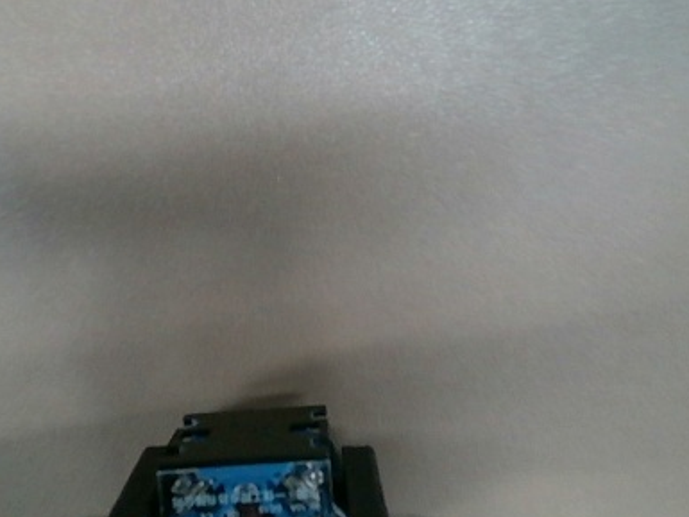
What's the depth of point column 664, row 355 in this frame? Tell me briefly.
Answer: Roughly 16.3 centimetres.
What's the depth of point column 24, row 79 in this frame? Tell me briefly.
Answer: Roughly 14.4 centimetres.
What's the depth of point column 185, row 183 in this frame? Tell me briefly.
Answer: Roughly 15.0 centimetres.
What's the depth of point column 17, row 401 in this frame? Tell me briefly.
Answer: Roughly 16.0 centimetres.
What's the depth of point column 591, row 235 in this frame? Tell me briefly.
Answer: Roughly 15.6 centimetres.
